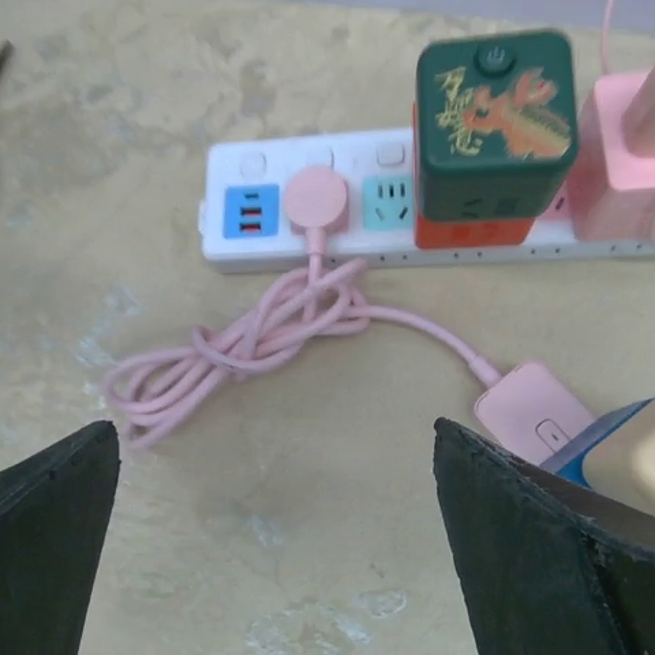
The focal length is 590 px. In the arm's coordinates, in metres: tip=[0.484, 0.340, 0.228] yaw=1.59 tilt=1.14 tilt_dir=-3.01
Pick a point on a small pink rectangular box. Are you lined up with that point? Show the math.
Small pink rectangular box: pixel (532, 408)
Where the gripper would land if lowered vertically: (359, 487)
Gap right in the picture ≈ 0.093 m
Gap up in the picture ≈ 0.036 m
Picture right, in the arm's axes = (cos(yaw), sin(yaw)) = (cos(1.59), sin(1.59)) = (-0.019, 1.000)
Picture up, in the arm's axes = (-sin(yaw), cos(yaw)) = (-1.000, -0.019)
Move = gap right × picture right + gap up × picture up = 0.093 × (-0.019, 1.000) + 0.036 × (-1.000, -0.019) = (-0.038, 0.092) m
Goal = tip + move = (0.484, 0.340) + (-0.038, 0.092) = (0.446, 0.432) m
Length of the move = √((-0.038)² + 0.092²) = 0.100 m
Lined up (within 0.02 m)? 0.100 ≥ 0.02, so no
